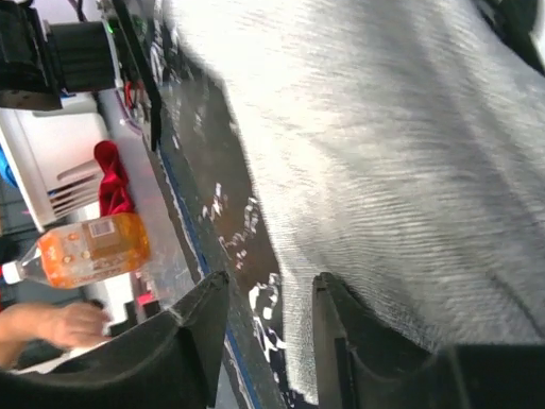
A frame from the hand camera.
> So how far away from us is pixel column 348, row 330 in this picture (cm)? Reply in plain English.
9.1 cm or so.
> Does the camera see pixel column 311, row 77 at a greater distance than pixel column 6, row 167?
No.
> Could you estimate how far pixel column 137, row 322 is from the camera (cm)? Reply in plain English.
I'd say 104.9 cm.
